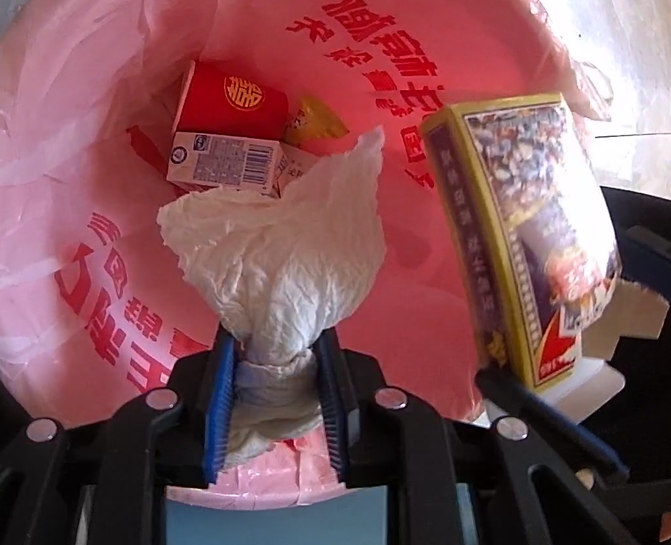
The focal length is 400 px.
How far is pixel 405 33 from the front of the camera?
0.178 meters

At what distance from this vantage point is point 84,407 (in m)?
0.120

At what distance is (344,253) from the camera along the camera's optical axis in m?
0.118

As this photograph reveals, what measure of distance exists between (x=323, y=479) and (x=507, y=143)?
16.7 centimetres

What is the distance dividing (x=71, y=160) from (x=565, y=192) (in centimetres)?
18.3

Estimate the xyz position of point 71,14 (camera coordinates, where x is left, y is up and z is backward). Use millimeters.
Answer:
(63, 62, -66)

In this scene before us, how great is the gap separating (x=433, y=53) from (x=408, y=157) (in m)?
0.090

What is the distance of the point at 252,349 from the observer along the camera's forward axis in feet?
0.338

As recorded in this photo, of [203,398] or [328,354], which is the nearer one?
[203,398]

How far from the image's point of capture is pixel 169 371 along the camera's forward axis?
194 millimetres

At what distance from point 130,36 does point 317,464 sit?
207mm

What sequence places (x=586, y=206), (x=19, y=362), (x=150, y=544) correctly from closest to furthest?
(x=150, y=544), (x=19, y=362), (x=586, y=206)

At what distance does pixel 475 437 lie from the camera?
78mm

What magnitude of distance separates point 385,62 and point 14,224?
21.3cm

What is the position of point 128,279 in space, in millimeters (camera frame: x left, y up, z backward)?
(116, -6, -204)

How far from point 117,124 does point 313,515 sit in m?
0.288

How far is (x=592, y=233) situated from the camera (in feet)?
0.371

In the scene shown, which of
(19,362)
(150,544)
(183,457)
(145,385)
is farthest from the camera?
(145,385)

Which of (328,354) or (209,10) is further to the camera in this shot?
(209,10)

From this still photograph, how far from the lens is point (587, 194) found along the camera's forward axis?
0.114m

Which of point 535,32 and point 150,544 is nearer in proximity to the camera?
point 150,544

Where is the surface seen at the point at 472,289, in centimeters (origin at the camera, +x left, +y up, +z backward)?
(-4.1, -0.6, -11.5)

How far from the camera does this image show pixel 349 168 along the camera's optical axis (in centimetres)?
13.2
